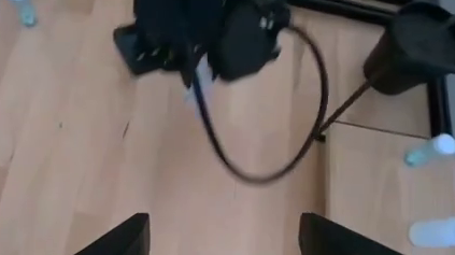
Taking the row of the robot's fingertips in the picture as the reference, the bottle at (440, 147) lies above it.
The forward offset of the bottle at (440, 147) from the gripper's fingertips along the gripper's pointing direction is 0.31 m.
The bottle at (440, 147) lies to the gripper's right.
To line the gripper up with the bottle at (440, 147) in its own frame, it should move 0.30 m to the right and 0.07 m down.
